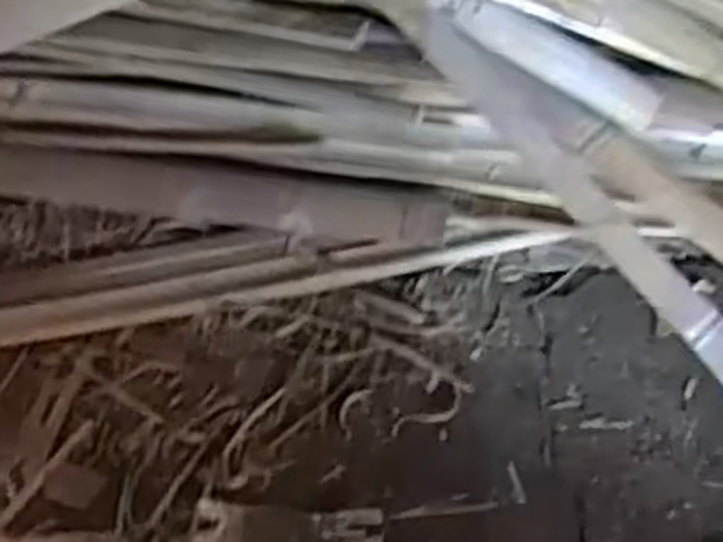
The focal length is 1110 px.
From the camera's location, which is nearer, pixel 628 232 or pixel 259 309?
pixel 628 232

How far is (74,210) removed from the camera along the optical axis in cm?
96.7

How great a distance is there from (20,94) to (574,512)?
563 mm

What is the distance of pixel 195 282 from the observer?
95.5cm

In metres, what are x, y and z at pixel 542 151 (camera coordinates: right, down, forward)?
(0.114, -0.075, 0.690)

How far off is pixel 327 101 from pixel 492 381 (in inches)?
10.50

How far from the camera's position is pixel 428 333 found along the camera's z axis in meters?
0.944

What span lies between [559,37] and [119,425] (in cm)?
45.5

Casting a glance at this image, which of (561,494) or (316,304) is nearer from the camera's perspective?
(561,494)

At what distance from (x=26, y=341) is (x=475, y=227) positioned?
38.2 centimetres

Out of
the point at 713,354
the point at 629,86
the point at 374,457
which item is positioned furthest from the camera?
the point at 374,457

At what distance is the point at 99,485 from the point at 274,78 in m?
0.342

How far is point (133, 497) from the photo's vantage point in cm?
87.0

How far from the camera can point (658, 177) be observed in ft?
2.526

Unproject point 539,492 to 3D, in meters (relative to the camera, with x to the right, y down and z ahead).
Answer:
(0.139, 0.173, 0.863)

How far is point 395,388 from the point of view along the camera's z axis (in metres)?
0.914

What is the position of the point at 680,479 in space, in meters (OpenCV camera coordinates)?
(0.254, 0.166, 0.871)

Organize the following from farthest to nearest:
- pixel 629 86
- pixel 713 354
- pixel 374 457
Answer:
pixel 374 457 → pixel 629 86 → pixel 713 354

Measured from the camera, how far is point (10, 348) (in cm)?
92.9

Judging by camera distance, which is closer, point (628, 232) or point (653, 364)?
point (628, 232)

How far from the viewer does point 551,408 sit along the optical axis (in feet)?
3.001

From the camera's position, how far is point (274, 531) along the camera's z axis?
0.847 meters

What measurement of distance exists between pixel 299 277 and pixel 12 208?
248mm
